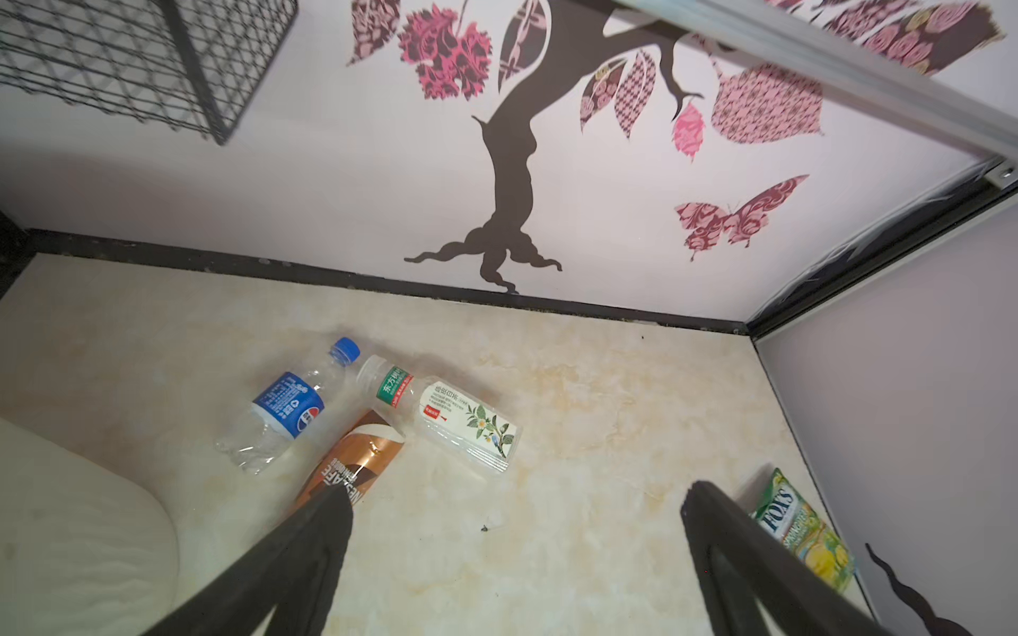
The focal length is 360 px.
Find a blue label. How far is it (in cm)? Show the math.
Pixel: (288, 400)
Edges: (272, 384), (310, 421)
Apparent size = sqrt((310 - 272)**2 + (421 - 384)**2) = 53 px
Actual size ~ 5.3 cm
Distance = focal length * actual size / apparent size = 360 * 5.3 / 53 = 36.0 cm
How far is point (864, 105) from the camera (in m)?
0.406
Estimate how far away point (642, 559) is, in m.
0.453
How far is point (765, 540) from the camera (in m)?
0.070
